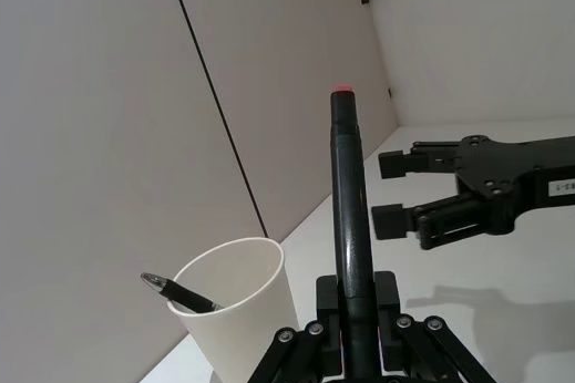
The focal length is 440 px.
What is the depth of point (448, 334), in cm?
14.2
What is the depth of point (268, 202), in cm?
55.2
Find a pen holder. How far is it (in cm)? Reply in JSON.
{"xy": [240, 273], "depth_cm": 35.9}
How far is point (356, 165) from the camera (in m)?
0.185
